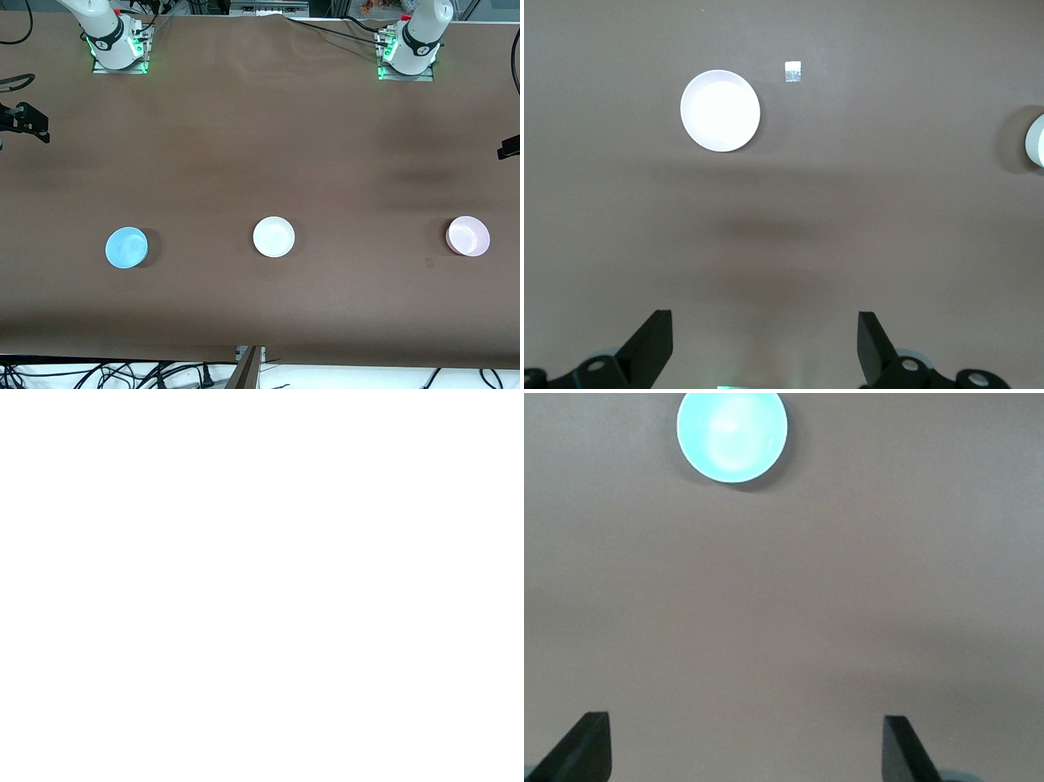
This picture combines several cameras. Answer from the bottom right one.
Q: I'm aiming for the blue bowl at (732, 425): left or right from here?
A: left
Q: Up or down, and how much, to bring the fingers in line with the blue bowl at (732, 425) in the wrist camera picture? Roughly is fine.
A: 0.17 metres up
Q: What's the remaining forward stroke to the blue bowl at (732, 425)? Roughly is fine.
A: roughly 0.39 metres
